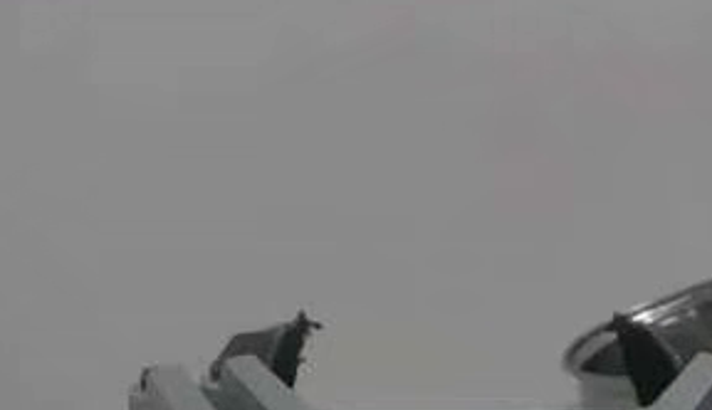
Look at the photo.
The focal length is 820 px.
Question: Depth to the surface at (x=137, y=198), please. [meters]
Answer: 0.677 meters

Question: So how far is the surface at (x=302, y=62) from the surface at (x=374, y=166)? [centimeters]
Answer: 10.6 centimeters

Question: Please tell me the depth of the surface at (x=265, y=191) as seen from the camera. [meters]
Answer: 0.682 meters

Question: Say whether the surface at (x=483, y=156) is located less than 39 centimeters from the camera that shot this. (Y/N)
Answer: N

